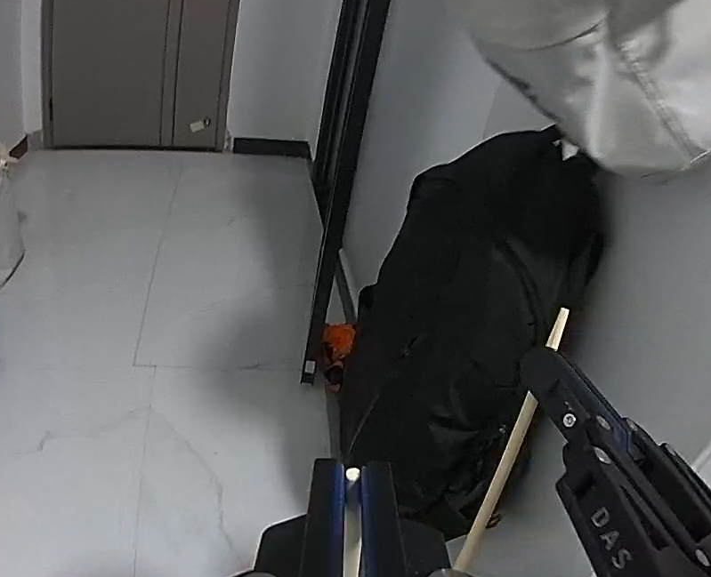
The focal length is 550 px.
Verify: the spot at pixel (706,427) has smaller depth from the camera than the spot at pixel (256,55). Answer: yes
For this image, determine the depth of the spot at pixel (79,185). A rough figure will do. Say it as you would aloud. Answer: one hundred eighty-nine centimetres
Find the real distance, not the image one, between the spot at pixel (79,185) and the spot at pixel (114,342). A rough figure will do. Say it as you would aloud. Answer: ninety-eight centimetres
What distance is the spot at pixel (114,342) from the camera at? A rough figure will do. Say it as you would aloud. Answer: one hundred twenty-two centimetres
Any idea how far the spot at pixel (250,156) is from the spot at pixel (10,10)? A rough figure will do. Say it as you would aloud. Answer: one hundred twenty-five centimetres
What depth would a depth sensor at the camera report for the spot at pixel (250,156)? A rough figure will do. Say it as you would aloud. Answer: two hundred thirty-five centimetres
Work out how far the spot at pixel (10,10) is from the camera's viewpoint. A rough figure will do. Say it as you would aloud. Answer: one hundred sixty-three centimetres
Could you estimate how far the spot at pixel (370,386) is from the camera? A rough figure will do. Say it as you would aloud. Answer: sixty-four centimetres
